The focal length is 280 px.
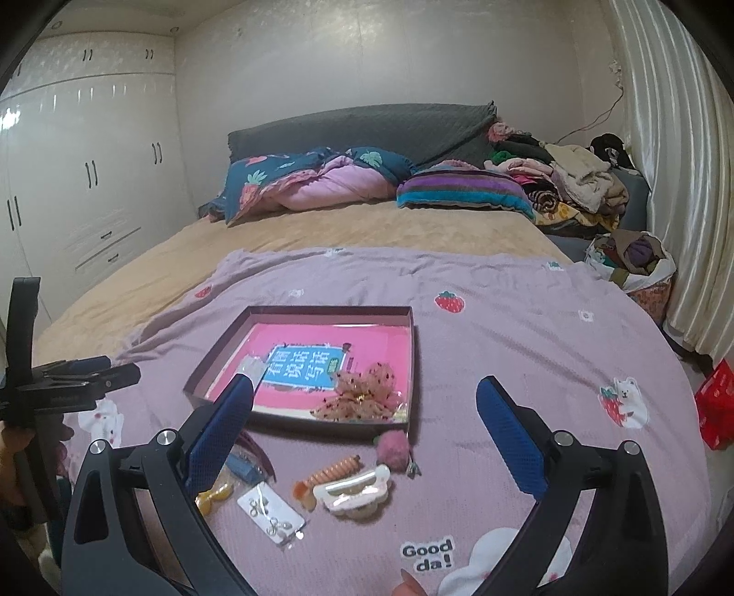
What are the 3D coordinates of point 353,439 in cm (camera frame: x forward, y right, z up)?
(28.9, -1.3, -15.6)

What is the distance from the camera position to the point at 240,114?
1.956m

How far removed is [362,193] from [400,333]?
1.039 meters

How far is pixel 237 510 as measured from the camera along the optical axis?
209 mm

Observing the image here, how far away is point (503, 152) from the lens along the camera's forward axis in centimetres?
144.5

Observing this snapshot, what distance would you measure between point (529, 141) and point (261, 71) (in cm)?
225.9

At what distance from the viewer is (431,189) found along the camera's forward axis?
1.138 meters

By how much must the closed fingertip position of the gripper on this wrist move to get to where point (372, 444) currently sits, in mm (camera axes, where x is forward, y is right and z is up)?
(153, 7, -121)

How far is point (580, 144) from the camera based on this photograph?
4.748 ft

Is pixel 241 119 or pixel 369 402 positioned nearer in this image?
pixel 369 402

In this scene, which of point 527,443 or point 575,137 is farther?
point 575,137

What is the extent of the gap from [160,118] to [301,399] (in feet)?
9.967

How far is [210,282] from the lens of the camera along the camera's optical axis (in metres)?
0.651

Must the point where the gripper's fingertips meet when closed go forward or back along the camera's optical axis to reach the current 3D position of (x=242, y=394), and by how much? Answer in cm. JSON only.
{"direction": "back", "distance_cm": 3.0}

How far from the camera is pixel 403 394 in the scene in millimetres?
342

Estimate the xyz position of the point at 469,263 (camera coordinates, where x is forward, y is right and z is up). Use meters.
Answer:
(0.647, 0.252, 0.091)

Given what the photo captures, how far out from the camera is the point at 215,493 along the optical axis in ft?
0.712

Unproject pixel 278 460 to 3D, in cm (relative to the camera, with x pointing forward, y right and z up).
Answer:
(26.8, -9.7, -17.8)

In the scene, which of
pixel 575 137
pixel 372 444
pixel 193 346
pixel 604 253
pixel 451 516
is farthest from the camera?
pixel 575 137

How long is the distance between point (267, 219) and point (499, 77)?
6.628 feet

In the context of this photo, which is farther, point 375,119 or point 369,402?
point 375,119

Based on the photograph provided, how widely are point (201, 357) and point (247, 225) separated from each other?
101.5 centimetres

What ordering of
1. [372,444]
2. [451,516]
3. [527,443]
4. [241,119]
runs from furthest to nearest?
[241,119], [372,444], [451,516], [527,443]

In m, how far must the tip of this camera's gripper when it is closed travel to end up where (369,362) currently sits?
0.273

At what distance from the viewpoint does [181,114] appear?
195.5cm

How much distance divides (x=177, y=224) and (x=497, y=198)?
2763 millimetres

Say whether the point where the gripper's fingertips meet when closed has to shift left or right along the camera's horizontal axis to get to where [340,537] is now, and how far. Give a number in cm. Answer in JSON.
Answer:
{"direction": "left", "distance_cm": 2.4}
